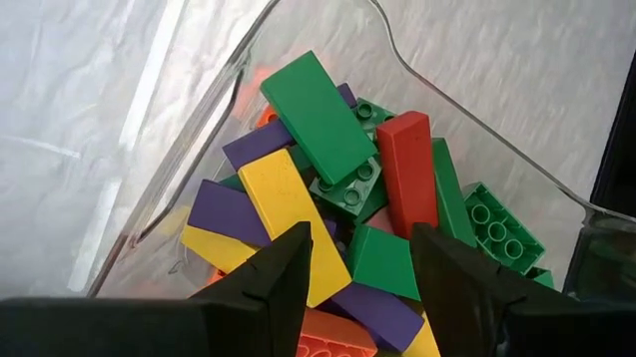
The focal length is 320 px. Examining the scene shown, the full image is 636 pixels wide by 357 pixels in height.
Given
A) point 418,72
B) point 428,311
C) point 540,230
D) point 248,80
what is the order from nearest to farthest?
point 428,311
point 248,80
point 418,72
point 540,230

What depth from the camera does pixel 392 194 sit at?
0.182 meters

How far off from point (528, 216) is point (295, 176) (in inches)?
9.40

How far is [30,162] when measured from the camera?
0.614 feet

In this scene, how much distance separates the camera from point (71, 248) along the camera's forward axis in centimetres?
19.3

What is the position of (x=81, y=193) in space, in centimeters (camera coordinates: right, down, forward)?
(-14.2, 0.9, 19.4)

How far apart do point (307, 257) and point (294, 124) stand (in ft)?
0.281

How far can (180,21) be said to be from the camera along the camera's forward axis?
20.5 cm

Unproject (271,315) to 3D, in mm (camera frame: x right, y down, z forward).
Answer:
(-9, 26, 60)

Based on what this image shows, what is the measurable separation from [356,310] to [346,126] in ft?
0.348

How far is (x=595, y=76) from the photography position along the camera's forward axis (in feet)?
0.986

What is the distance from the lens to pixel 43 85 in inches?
7.38

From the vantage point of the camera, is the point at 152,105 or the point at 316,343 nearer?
the point at 316,343

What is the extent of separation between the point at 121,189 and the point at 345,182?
138mm

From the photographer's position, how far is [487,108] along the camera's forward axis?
270 mm

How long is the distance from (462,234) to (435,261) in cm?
12.9

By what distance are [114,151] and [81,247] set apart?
62mm

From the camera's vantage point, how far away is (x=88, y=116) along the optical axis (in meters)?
0.194

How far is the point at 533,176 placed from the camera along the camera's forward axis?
284mm

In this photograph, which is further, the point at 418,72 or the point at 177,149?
the point at 418,72

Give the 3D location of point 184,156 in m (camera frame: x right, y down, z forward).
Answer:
(-0.086, -0.014, 0.208)

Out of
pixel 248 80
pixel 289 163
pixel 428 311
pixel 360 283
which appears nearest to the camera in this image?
pixel 428 311
